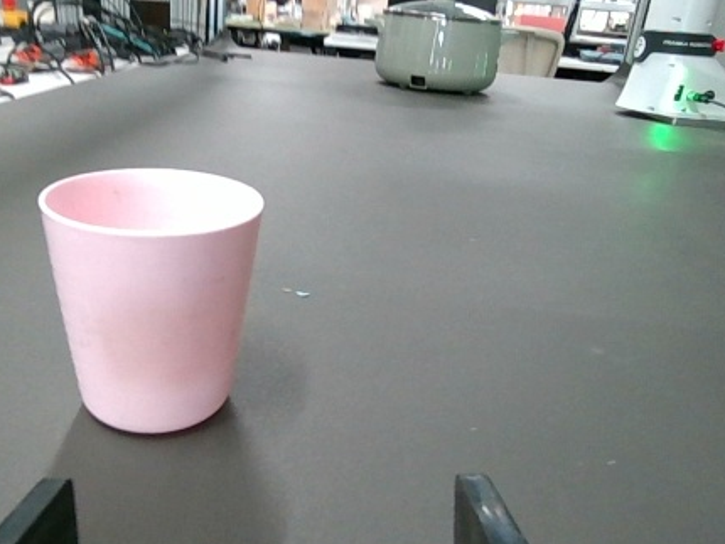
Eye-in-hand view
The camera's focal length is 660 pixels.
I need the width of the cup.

About 64 mm.

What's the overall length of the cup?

close to 103 mm

